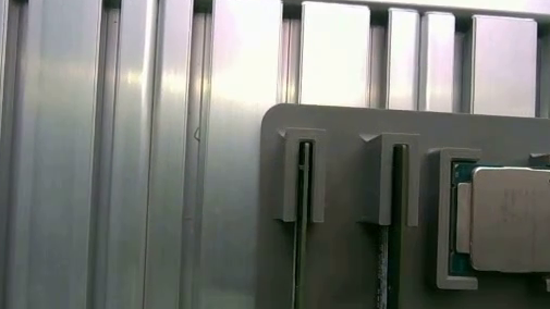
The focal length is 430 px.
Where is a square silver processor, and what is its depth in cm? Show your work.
Location: (513, 232)
Endpoints: (511, 168), (511, 272)
Span in the image = 272 - 168 = 104 px
Physical span ≈ 4.3 cm
Distance from the camera = focal length · physical span / span in the image = 430 · 4.3 / 104 = 17.8 cm
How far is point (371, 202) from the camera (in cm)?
17.2
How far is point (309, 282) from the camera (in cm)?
18.1
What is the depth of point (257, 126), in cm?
18.6
